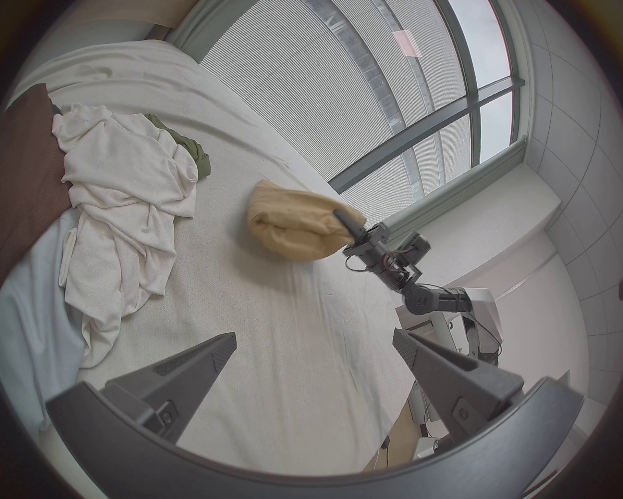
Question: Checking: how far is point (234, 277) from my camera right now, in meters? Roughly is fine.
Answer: 0.24

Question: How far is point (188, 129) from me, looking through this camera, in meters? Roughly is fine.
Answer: 0.27

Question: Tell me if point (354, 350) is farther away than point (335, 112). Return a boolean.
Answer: false

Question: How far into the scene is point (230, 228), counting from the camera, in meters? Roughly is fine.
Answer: 0.27

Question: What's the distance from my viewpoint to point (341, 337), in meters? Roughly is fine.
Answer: 0.38

